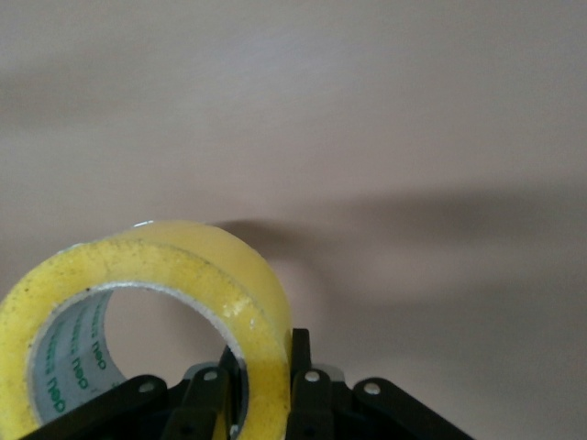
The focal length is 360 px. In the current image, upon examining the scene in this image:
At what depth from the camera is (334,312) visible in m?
0.214

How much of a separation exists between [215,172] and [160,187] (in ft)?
0.121

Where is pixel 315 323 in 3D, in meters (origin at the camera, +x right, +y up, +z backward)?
(0.012, -0.063, -0.218)

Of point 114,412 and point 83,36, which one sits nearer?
point 114,412

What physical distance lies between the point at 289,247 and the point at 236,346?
0.315ft

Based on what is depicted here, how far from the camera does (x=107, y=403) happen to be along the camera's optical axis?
102 millimetres

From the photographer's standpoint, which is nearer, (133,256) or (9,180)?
(133,256)

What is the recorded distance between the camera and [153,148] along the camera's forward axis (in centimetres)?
21.2

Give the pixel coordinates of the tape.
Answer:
(138, 303)

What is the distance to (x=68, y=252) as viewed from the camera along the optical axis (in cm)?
11.4

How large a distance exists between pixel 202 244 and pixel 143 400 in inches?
2.05

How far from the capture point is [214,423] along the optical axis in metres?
0.090

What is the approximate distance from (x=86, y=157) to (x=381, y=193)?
0.598 ft

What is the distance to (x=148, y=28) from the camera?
198 mm

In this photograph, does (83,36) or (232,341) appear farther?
(83,36)

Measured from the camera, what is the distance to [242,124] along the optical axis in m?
0.200

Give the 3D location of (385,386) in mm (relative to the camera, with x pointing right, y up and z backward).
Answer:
(28, -51, -109)

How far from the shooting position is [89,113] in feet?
0.707
